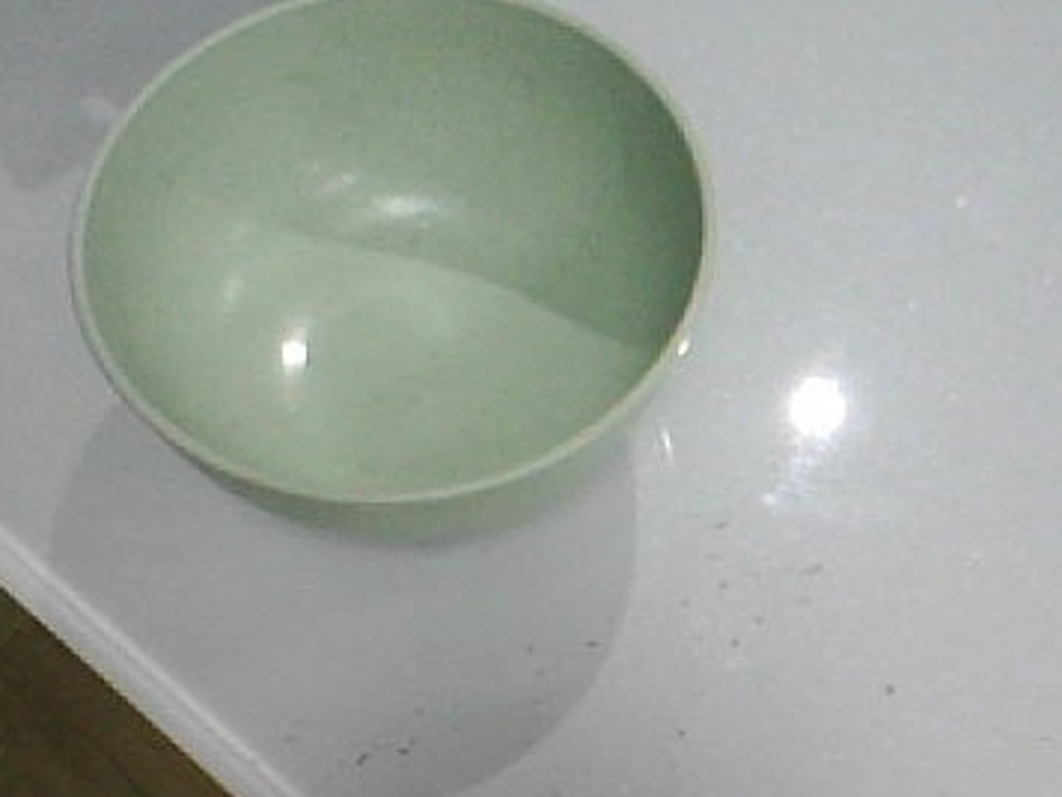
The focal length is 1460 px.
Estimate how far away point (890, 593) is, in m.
0.333
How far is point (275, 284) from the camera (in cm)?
34.6
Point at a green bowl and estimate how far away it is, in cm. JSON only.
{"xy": [394, 233], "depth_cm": 35.5}
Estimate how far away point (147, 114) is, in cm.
31.3
